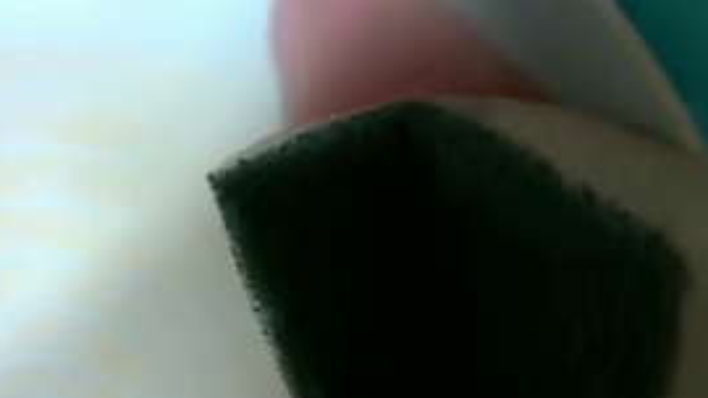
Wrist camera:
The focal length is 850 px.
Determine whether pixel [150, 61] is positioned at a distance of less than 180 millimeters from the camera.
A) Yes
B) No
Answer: A
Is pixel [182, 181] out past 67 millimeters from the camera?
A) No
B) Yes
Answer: B
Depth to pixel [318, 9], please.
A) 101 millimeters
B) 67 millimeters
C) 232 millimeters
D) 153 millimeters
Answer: A
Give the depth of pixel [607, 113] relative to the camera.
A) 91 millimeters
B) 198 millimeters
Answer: A
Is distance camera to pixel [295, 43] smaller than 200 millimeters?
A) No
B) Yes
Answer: B
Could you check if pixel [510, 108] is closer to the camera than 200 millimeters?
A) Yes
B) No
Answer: A
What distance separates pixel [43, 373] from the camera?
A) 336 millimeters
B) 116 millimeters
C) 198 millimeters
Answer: B
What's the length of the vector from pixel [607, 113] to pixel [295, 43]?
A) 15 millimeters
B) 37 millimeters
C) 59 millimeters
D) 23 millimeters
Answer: B
